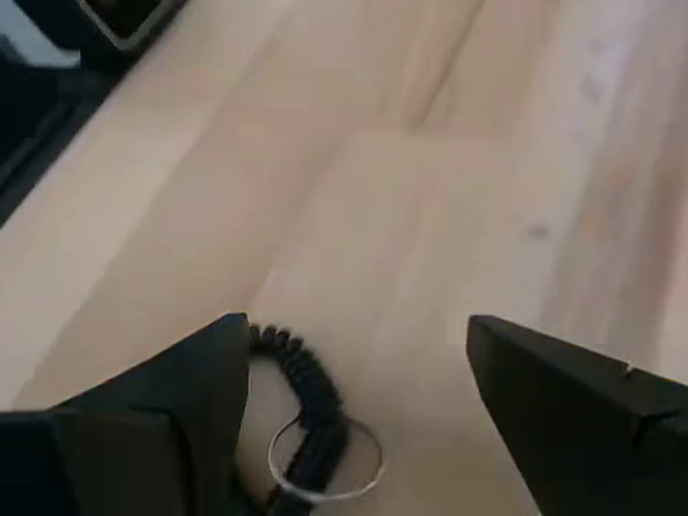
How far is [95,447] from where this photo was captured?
4.5cm

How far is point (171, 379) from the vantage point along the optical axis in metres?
0.071

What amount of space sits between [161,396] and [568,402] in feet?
0.202

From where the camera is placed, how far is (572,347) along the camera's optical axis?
0.088m

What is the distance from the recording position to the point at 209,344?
8.6 cm

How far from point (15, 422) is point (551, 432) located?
78 millimetres

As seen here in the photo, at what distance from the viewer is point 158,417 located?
2.38 inches

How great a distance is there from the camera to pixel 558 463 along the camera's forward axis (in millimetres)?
80

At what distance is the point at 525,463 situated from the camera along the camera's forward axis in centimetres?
9.1

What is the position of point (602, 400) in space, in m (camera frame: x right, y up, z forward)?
(0.036, -0.020, 0.070)

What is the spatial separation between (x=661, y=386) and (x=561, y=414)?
1.5 cm

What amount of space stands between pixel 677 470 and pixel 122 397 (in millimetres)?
70

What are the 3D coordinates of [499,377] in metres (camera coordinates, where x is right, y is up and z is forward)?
(0.031, -0.024, 0.098)

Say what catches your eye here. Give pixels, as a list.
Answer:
- thin clear ring (324, 452)
- black coiled ring (297, 376)

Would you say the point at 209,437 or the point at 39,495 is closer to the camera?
the point at 39,495

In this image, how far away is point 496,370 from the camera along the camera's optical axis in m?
0.099

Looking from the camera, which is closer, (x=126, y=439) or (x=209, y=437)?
(x=126, y=439)
